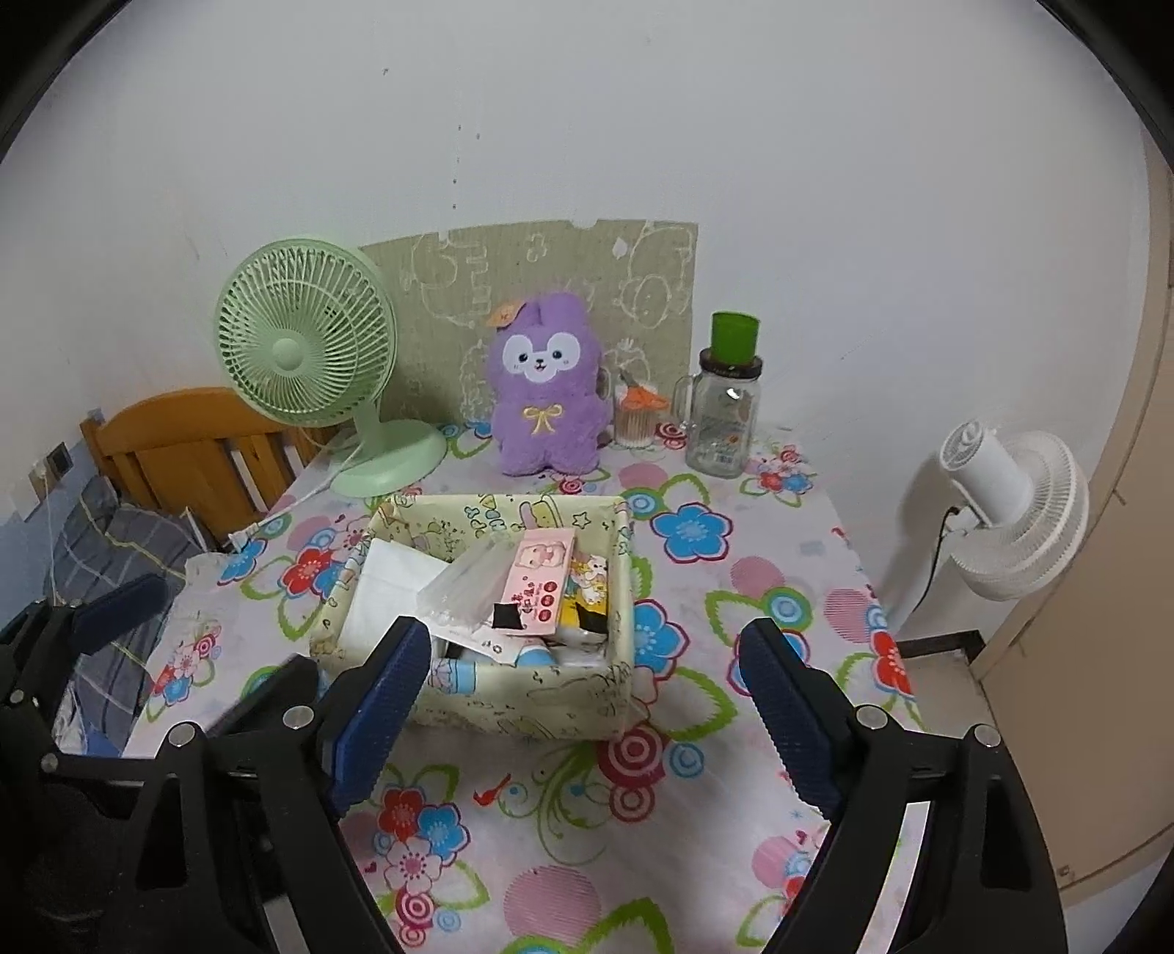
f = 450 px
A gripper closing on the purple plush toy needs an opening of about 0.12 metres.
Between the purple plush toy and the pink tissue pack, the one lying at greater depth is the purple plush toy.
